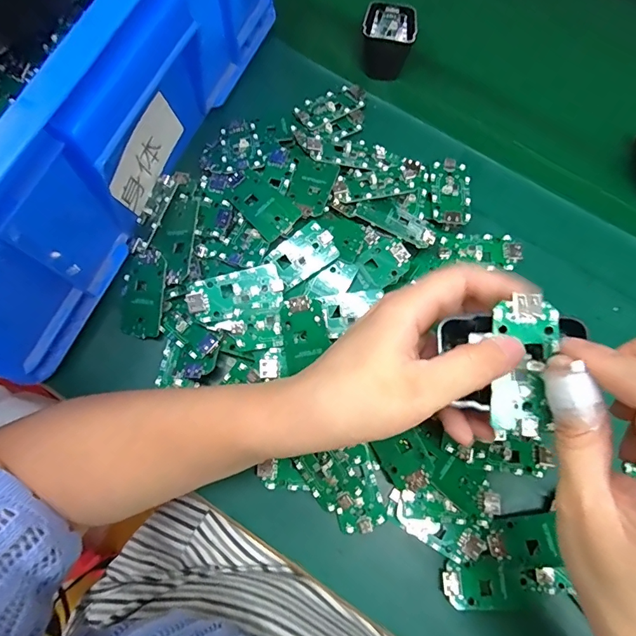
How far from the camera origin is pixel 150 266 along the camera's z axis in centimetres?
31.5

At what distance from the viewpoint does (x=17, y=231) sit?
23.4 centimetres

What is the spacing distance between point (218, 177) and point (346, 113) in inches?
5.01

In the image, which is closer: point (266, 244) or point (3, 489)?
point (3, 489)

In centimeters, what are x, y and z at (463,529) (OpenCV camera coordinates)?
(9.6, 13.9, 28.2)

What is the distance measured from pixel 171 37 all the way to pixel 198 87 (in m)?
0.081

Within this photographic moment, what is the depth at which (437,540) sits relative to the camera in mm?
281

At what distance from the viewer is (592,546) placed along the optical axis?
0.160m

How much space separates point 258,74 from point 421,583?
0.431 m

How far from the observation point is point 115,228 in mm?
313

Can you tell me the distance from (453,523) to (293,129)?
1.051 ft

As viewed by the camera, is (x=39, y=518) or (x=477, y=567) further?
(x=477, y=567)

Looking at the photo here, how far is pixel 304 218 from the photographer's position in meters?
0.307

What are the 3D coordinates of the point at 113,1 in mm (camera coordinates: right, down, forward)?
(-102, -158, 214)

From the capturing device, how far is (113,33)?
216 millimetres

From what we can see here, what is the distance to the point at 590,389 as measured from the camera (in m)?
0.166

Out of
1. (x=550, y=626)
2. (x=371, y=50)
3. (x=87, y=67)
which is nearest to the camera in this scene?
(x=87, y=67)

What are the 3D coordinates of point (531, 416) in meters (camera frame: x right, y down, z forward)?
(0.097, 0.044, 0.194)

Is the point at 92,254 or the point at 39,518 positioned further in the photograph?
the point at 92,254

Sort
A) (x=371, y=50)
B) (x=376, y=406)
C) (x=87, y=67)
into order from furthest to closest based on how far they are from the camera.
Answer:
1. (x=371, y=50)
2. (x=87, y=67)
3. (x=376, y=406)

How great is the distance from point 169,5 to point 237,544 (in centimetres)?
40.3

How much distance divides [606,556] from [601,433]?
1.71 inches

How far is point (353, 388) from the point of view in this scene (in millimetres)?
186
